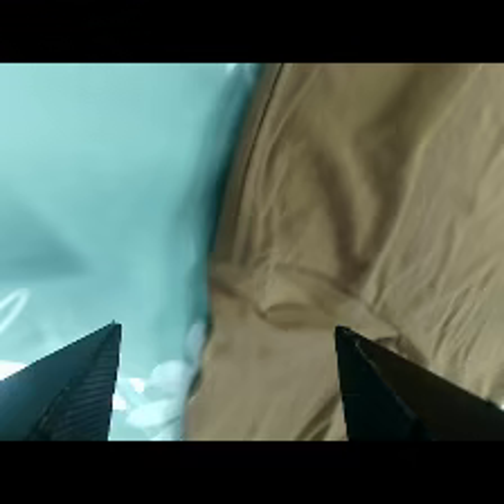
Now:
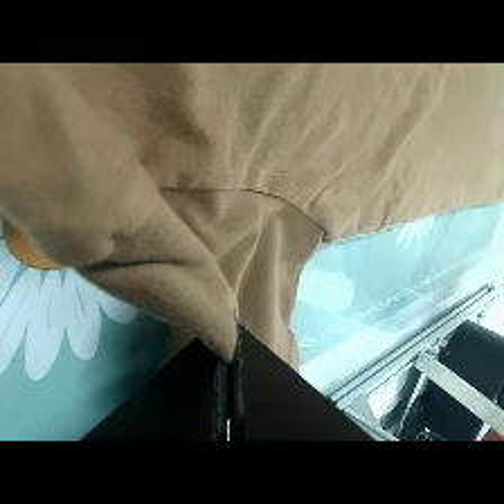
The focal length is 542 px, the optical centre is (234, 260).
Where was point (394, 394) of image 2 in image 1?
out of view
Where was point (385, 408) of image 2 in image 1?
out of view
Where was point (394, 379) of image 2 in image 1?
out of view
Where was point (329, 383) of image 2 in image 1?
out of view
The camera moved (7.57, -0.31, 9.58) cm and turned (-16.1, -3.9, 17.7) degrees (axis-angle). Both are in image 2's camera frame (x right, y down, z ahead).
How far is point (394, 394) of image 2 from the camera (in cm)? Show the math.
Same point in image 1: out of view, so can't triangulate
Depth by eye ≈ 60.4 cm
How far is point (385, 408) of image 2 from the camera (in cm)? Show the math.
Same point in image 1: out of view, so can't triangulate
Depth by eye ≈ 59.9 cm
